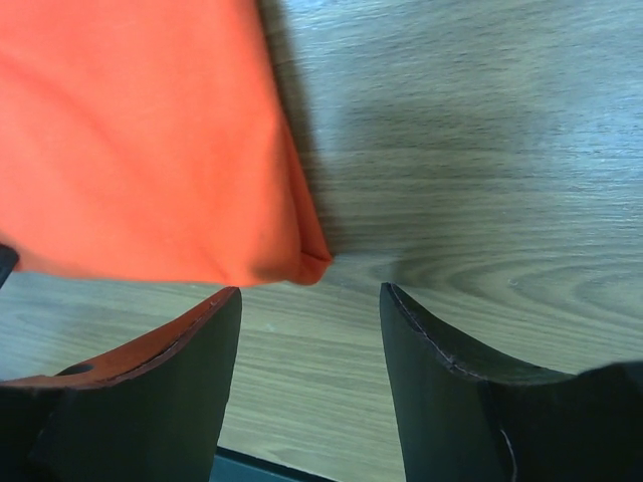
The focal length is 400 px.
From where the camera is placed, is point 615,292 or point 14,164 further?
point 14,164

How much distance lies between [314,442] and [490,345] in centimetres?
14.6

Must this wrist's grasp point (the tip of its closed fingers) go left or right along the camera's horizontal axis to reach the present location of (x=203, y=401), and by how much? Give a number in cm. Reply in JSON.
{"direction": "left", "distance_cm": 2.6}

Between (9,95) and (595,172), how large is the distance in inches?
8.08

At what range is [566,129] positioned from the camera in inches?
4.21

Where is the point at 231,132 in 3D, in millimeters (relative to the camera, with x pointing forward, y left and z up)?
(135, 31, 38)

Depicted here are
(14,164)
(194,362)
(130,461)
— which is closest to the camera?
(130,461)

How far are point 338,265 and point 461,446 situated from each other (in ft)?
0.334

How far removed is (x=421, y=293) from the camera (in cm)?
15.4

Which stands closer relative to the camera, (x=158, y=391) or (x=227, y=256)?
(x=158, y=391)

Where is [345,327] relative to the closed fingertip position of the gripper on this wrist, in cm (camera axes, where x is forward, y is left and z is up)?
(3.1, -1.5, -1.9)

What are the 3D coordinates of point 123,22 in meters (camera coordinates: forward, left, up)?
(0.126, 0.064, 0.071)

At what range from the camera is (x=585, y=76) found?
9.9 cm

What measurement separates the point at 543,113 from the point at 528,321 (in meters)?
0.076

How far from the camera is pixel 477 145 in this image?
117 mm

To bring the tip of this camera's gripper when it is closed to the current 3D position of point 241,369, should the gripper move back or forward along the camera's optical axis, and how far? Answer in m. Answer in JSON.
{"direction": "forward", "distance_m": 0.081}

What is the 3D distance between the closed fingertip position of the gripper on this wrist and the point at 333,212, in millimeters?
32

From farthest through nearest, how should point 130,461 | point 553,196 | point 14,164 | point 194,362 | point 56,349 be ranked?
point 56,349
point 14,164
point 553,196
point 194,362
point 130,461

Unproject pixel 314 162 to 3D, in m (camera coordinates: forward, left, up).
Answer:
(0.139, 0.003, 0.029)

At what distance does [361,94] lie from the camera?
4.75 inches

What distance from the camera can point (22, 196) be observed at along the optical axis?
179mm

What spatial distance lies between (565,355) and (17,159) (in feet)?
0.776

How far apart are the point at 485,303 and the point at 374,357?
0.061m

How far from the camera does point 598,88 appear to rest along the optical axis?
0.327 feet

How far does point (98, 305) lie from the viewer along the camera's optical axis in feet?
0.801

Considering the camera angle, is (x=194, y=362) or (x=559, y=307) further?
(x=559, y=307)

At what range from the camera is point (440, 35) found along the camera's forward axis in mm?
105
